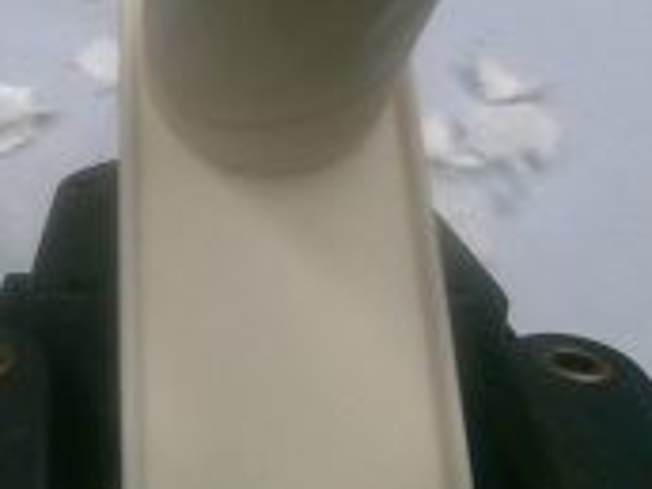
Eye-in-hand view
From where this photo was taken, how far away is the brush at column 293, row 320?
A: 5.0 inches
B: 2.0 inches
C: 3.1 inches
D: 8.0 inches
C
Depth of pixel column 312, row 327 from the viewer?
A: 3.1 inches
B: 2.0 inches
A
Pixel column 475, row 214 closer than pixel column 164, row 271?
A: No
B: Yes
A
What's the camera's distance to pixel column 324, row 134?
A: 3.4 inches
B: 5.3 inches
C: 1.4 inches
D: 2.2 inches
A
Compute the depth of pixel column 54, row 1 in camera coordinates.
A: 3.6 inches
B: 6.6 inches
C: 21.7 inches
D: 12.0 inches
D
